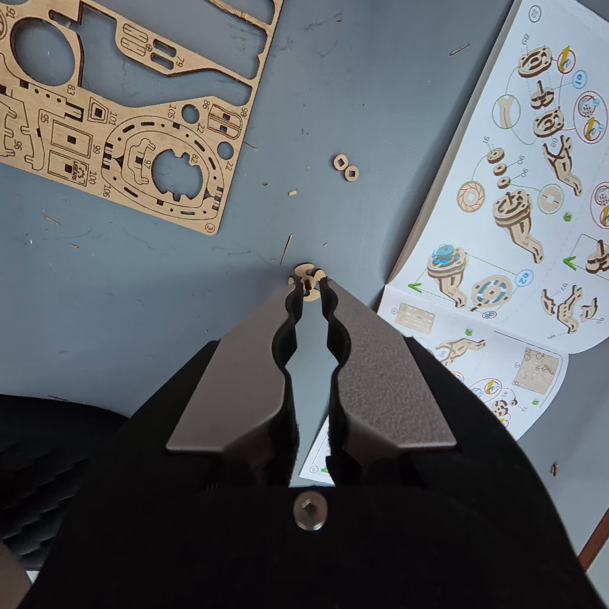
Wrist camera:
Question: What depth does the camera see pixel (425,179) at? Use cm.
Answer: 15 cm

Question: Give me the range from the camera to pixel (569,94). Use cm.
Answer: 14 cm

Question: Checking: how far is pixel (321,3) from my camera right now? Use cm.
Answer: 13 cm

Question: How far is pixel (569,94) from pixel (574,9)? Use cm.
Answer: 3 cm

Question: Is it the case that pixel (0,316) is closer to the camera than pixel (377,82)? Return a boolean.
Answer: false

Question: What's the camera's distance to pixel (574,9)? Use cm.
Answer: 13 cm

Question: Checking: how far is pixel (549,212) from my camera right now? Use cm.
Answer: 15 cm

